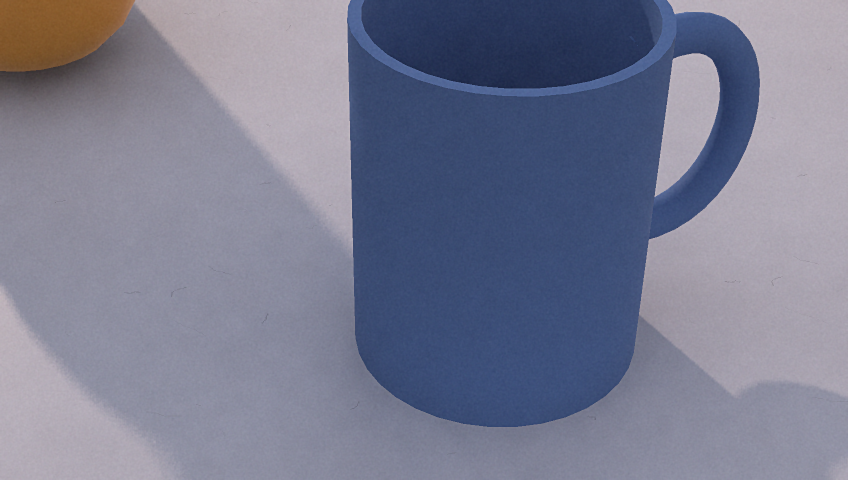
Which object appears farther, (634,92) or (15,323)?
(15,323)

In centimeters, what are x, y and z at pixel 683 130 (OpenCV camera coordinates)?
(8.1, -3.4, 43.1)

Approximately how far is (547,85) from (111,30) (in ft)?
0.554

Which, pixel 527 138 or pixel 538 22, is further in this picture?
pixel 538 22

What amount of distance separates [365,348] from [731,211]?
124mm

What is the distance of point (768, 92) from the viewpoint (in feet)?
1.480

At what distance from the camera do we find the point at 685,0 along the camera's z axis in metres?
0.504

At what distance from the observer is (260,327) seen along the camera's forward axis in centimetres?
35.2

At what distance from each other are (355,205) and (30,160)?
0.142 m

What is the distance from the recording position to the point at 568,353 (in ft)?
1.031

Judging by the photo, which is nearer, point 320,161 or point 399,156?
point 399,156

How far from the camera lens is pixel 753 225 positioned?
0.391m

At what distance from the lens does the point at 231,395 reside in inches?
13.05

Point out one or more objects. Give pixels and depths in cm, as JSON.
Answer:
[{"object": "mug", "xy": [520, 191], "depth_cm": 28.4}]

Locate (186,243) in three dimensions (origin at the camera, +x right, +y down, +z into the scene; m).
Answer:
(-0.066, 0.001, 0.381)

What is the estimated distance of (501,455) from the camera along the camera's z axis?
31.6 cm

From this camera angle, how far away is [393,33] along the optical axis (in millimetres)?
324

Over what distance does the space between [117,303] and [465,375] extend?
101mm
